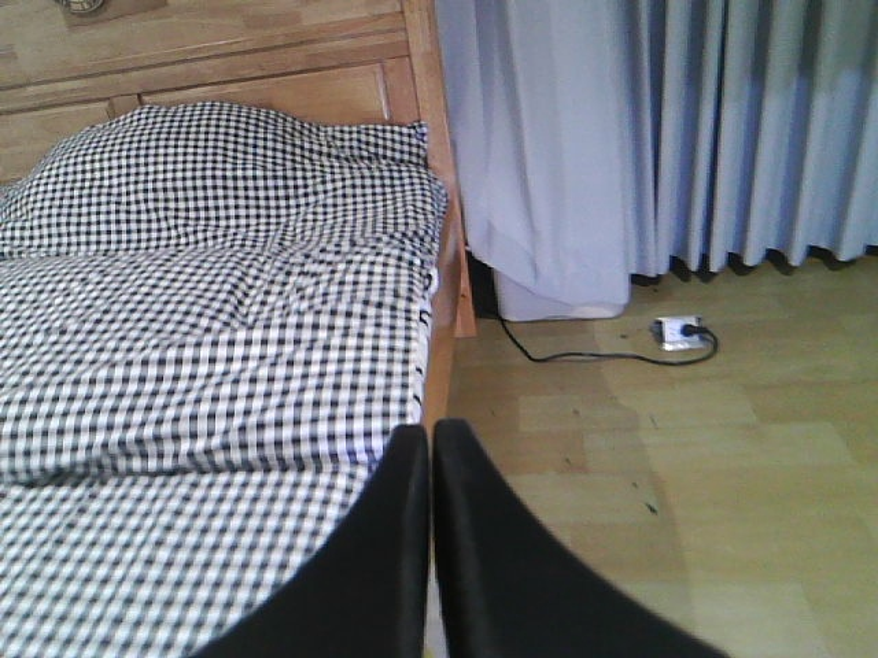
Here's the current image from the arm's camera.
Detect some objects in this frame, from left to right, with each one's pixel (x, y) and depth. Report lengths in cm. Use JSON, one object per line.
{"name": "wooden bed", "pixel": [62, 73], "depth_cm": 159.2}
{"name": "black white checkered bedding", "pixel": [214, 317], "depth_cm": 93.9}
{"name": "light blue curtain", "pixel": [598, 143], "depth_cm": 163.3}
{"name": "white power strip", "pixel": [667, 331], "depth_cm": 171.6}

